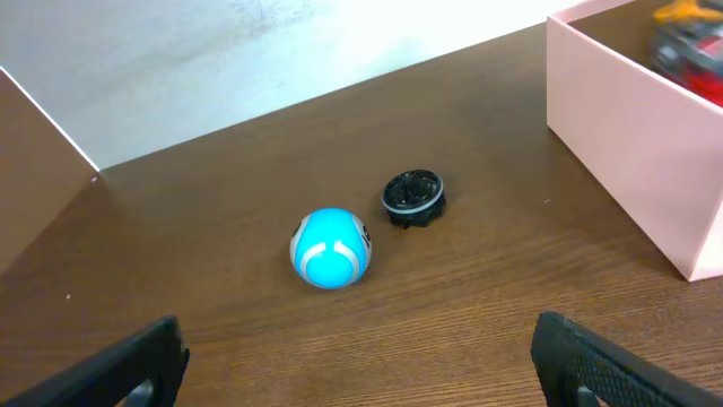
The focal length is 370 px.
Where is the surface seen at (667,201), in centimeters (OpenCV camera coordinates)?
(17.0, -0.1, 20.2)

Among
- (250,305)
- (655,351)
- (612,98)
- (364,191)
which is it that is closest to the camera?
(655,351)

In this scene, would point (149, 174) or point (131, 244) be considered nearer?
point (131, 244)

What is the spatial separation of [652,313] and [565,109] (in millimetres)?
173

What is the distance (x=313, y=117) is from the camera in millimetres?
539

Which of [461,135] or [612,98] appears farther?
[461,135]

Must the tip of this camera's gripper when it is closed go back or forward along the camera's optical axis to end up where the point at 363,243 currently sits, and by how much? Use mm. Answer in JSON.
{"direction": "forward", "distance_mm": 167}

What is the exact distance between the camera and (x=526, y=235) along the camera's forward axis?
0.864ft

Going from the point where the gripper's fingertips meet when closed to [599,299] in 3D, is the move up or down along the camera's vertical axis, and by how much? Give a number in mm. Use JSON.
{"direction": "down", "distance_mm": 22}

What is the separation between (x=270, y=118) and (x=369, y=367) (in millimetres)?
460

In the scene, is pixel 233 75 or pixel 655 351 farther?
pixel 233 75

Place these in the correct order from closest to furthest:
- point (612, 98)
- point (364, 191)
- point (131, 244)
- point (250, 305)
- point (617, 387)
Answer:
point (617, 387) < point (612, 98) < point (250, 305) < point (364, 191) < point (131, 244)

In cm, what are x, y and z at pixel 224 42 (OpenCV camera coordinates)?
(-20.4, -23.8, 53.8)

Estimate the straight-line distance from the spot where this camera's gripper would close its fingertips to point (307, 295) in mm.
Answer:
203

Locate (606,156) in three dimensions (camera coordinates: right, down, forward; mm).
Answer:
(171, -33, 255)

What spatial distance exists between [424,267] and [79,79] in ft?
2.043

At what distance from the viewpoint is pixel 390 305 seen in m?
0.258

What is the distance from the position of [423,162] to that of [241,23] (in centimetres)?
35.3

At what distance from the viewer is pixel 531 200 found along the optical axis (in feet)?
0.940

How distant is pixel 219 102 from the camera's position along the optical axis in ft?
1.961

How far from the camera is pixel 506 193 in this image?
0.985 ft

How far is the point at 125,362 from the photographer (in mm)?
72

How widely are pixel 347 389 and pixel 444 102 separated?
13.49 inches

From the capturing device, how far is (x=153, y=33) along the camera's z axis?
0.529m

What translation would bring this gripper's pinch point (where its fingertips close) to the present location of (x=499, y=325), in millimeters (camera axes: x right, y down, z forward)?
(85, 40, 127)

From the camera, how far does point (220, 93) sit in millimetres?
588

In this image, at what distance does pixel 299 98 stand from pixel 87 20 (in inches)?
12.39
